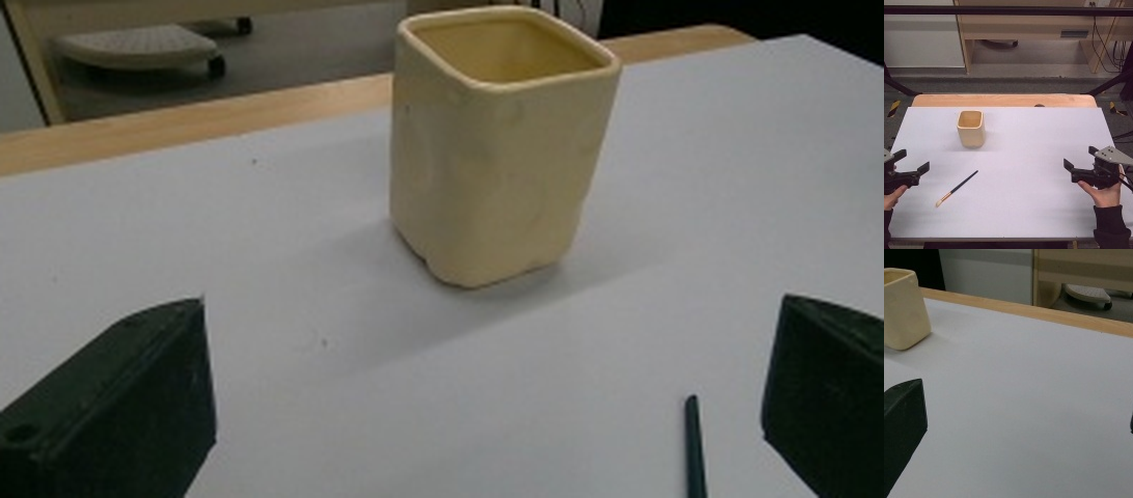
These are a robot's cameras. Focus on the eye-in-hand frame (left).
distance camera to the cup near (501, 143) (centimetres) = 24.6
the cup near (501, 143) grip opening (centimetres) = 9.6
